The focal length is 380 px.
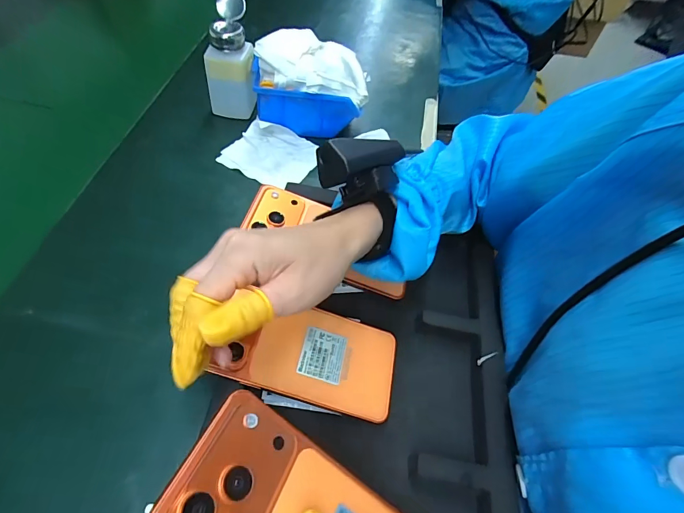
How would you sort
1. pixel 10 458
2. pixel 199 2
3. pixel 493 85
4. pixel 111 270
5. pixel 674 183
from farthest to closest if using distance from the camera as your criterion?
pixel 493 85 → pixel 199 2 → pixel 111 270 → pixel 10 458 → pixel 674 183

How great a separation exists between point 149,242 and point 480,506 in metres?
0.353

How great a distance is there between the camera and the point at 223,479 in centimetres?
18.2

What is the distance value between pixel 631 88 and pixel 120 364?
1.389 feet

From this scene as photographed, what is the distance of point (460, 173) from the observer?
0.336 meters

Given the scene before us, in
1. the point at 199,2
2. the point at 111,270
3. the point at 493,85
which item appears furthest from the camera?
the point at 493,85

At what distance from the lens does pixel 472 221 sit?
1.177ft

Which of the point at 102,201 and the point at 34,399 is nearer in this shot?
the point at 34,399

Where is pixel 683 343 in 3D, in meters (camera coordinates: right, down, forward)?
(0.156, 0.040, 0.181)

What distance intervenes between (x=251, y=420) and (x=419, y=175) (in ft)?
0.744

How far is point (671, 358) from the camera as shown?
7.20 inches

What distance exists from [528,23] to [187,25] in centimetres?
81.0

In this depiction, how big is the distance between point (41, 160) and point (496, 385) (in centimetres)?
61.3

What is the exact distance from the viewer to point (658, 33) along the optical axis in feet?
5.841

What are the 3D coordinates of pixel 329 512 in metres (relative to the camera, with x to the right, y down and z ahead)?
(-0.007, 0.145, 0.213)

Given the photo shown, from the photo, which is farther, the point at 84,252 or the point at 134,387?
the point at 84,252

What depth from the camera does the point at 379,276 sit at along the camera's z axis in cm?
30.1

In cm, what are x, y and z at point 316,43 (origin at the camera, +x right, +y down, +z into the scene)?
(-3.2, -25.6, 45.5)

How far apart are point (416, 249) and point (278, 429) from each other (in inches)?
6.01

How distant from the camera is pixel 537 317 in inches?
11.43

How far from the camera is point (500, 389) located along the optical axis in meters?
0.305

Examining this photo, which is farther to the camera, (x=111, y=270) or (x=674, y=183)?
(x=111, y=270)

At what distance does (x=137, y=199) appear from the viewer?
14.69 inches
